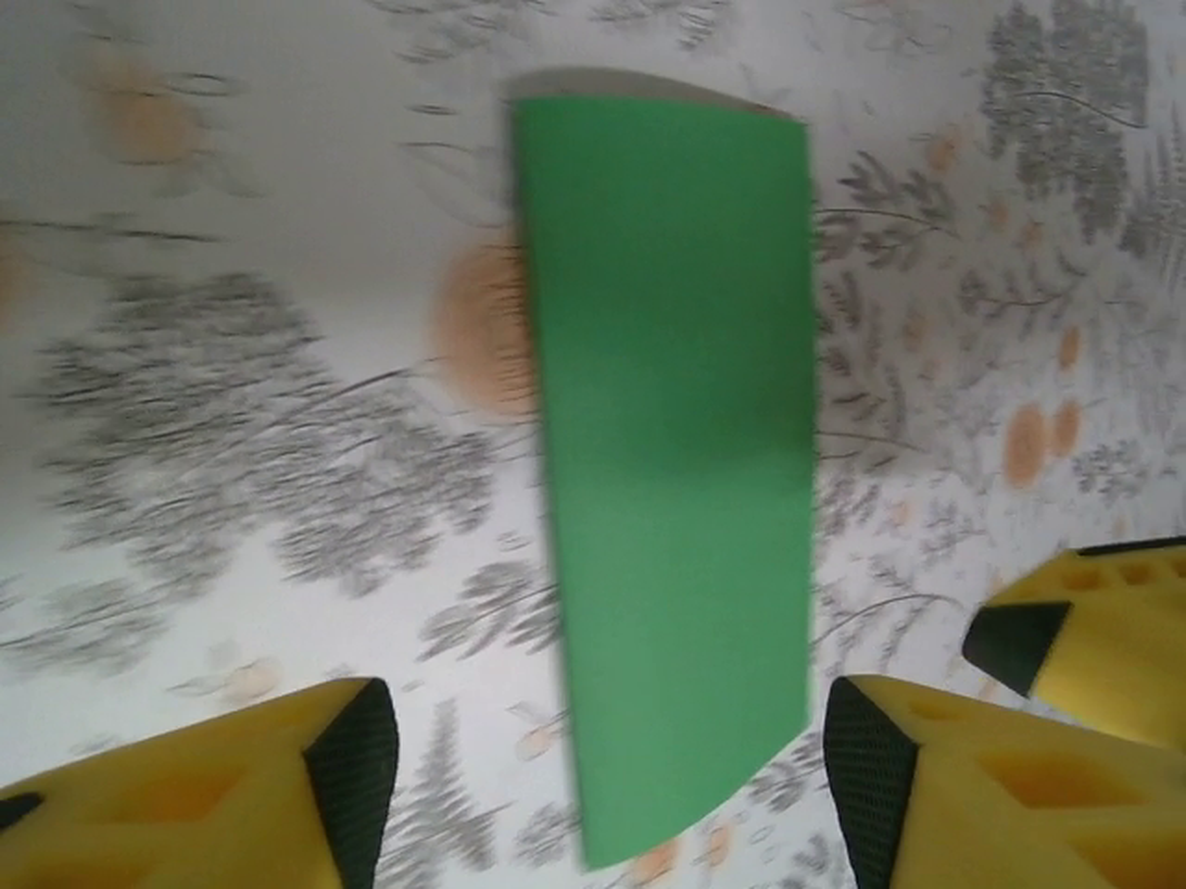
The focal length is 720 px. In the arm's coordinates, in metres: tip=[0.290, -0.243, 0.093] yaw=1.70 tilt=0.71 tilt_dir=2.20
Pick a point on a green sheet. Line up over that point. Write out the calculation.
Green sheet: pixel (669, 208)
Spot straight below the gripper: (394, 569)
Error right in the image ≈ 0.075 m
Error up in the image ≈ 0.082 m
Image right, in the arm's axes = (cos(yaw), sin(yaw)) = (cos(1.70), sin(1.70)) = (-0.129, 0.992)
Image up, in the arm's axes = (-sin(yaw), cos(yaw)) = (-0.992, -0.129)
Move = error right × image right + error up × image up = 0.075 × (-0.129, 0.992) + 0.082 × (-0.992, -0.129) = (-0.091, 0.064) m
Goal = tip + move = (0.290, -0.243) + (-0.091, 0.064) = (0.199, -0.179) m
Distance to move = √((-0.091)² + 0.064²) = 0.111 m
Already lined up (within 0.02 m)? 0.111 ≥ 0.02, so no
